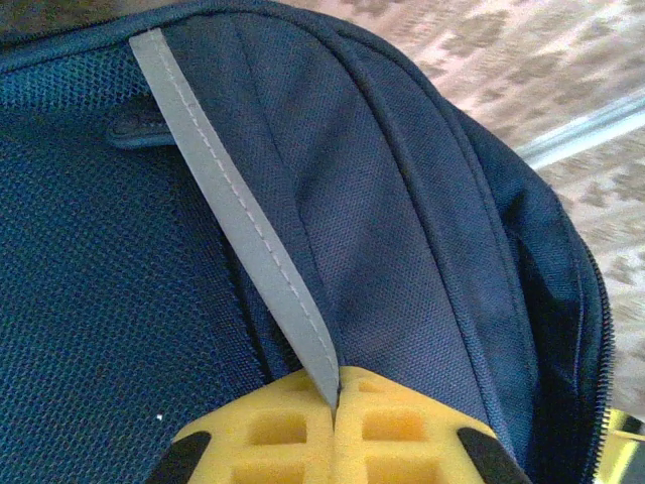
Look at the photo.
<question>What's the distance from my viewpoint to the surface at [381, 432] in cm?</question>
<answer>7.0 centimetres.</answer>
<question>Please report the distance between the lens and the surface at [222, 190]. Use cm.</question>
<answer>7.9 centimetres.</answer>
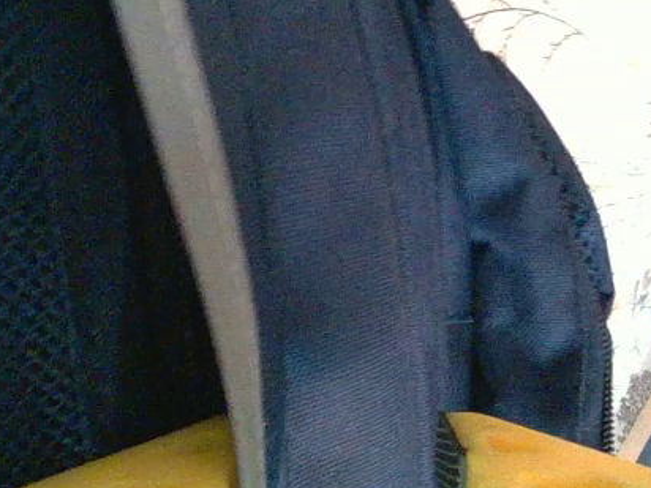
<question>What's the distance from my viewpoint to the surface at [128, 479] in cm?</question>
<answer>7.3 centimetres.</answer>
<question>Please report the distance between the lens and the surface at [386, 139]. Use cm.</question>
<answer>10.8 centimetres.</answer>
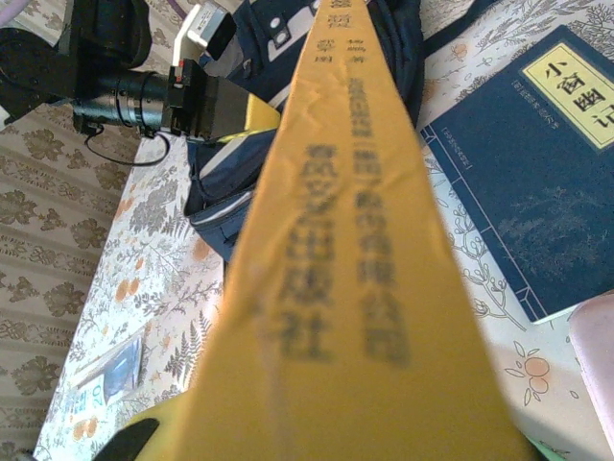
<question>What's the distance from my viewpoint to the surface at [233, 235] in cm?</question>
<answer>35.4 centimetres.</answer>
<question>Please report the distance between the lens and the surface at [96, 254]. Use cm.</question>
<answer>79.5 centimetres.</answer>
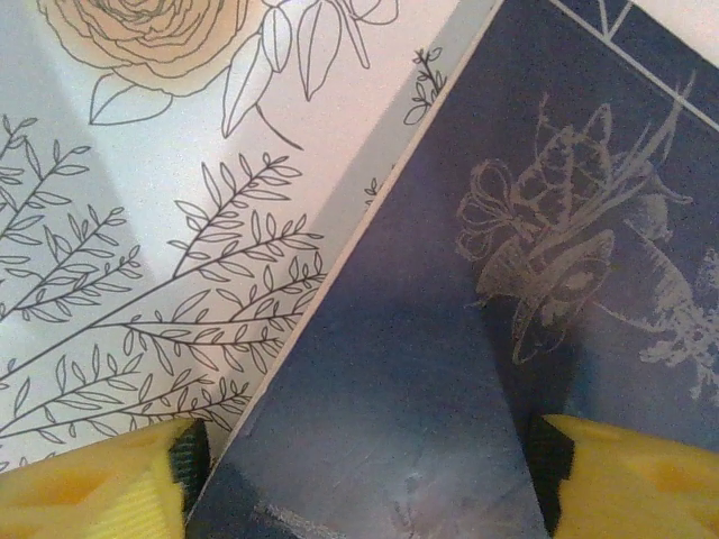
<question>What's the distance from my viewpoint to the surface at [219, 191] in cm?</question>
<answer>8.6 centimetres.</answer>
<question>Please report the distance between the lens and the surface at [161, 272]. Use cm.</question>
<answer>8.8 centimetres.</answer>
